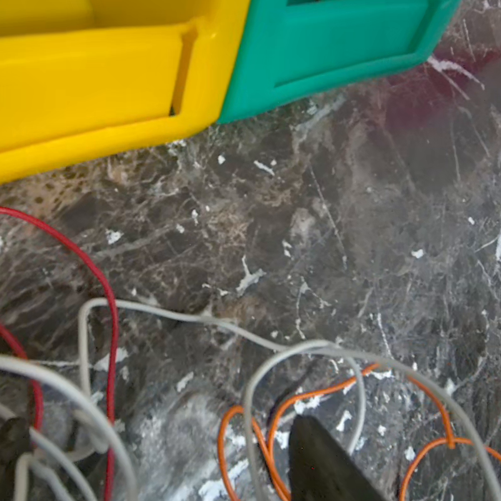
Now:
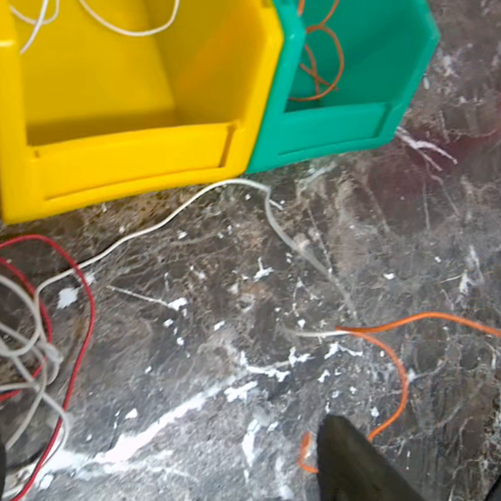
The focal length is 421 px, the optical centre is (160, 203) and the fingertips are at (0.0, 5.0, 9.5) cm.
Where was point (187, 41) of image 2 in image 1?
out of view
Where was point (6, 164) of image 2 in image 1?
out of view
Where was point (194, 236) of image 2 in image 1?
[136, 235]
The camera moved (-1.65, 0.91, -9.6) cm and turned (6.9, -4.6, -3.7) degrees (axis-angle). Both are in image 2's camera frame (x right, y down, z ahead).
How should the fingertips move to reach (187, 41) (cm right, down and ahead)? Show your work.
In image 1: out of view, so can't triangulate
Depth ≈ 22.0 cm
Right of the camera ≈ 1.4 cm
Down from the camera ≈ -7.9 cm
Offset = (right, down, depth) - fingertips = (1.4, -7.9, 22.0) - (0.0, 5.0, 9.5) = (1.4, -12.9, 12.5) cm
Between the fingers? no
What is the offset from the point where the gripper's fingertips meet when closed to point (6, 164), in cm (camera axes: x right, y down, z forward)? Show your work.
In image 1: out of view, so can't triangulate
Depth ≈ 14.5 cm
Right of the camera = (x - centre x) * depth / focal length = (6 - 160) * 14.5 / 421 = -5.3 cm
Down from the camera = (y - centre y) * depth / focal length = (164 - 203) * 14.5 / 421 = -1.3 cm
Offset = (right, down, depth) - fingertips = (-5.3, -1.3, 14.5) - (0.0, 5.0, 9.5) = (-5.3, -6.3, 5.0) cm
Between the fingers? no
